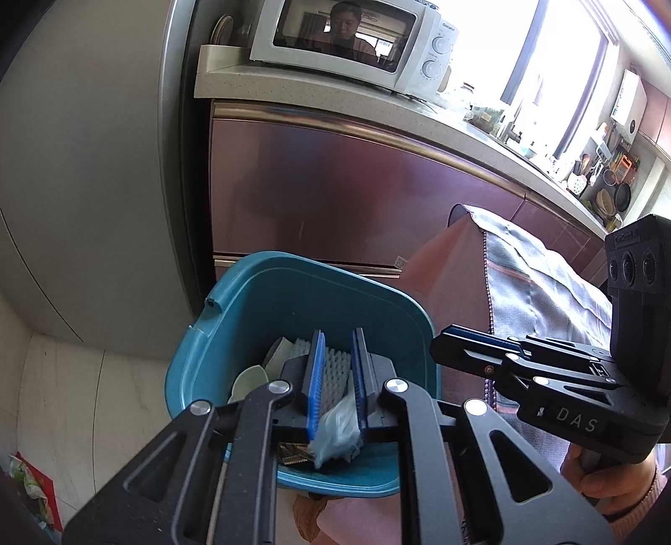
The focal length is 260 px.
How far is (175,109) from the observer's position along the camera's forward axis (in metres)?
0.257

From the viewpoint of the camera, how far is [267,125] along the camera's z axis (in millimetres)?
339

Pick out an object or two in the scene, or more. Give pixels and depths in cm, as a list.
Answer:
- crumpled plastic bag (338, 428): 20.9 cm

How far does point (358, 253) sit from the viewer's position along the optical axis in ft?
1.932

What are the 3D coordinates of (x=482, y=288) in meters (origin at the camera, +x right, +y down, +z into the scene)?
(0.139, 0.017, 0.220)

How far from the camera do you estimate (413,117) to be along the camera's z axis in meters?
0.360

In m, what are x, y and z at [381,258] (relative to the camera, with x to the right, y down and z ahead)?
(0.102, -0.031, 0.611)

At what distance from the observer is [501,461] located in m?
0.048

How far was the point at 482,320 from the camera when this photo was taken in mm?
200

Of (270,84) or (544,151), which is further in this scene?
(544,151)

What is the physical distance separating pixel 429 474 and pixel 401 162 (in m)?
0.458

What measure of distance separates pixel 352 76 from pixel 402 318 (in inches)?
20.11

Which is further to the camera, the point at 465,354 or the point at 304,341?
the point at 304,341

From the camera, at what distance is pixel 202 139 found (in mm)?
378

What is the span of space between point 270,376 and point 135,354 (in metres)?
0.687

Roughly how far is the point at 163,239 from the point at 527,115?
146.3 cm

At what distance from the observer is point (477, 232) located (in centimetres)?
26.9

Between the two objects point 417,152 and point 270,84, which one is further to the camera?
point 417,152
